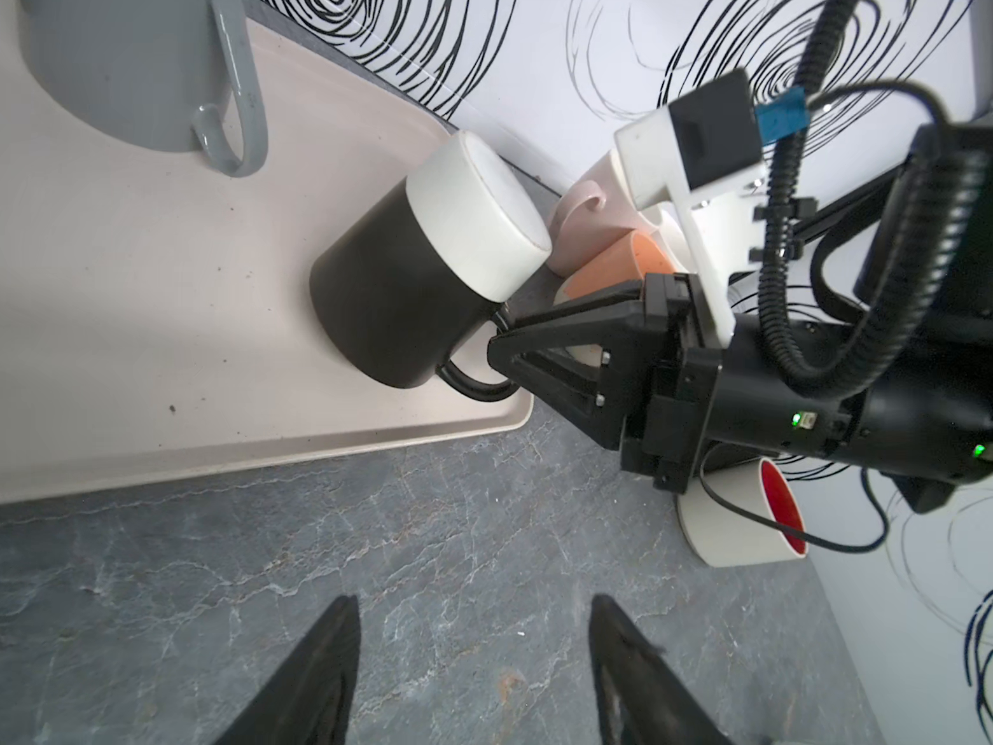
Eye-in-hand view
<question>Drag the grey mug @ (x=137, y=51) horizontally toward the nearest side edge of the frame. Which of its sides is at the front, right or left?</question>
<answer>Left.</answer>
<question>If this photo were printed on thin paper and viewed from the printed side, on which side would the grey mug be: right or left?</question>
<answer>Left.</answer>
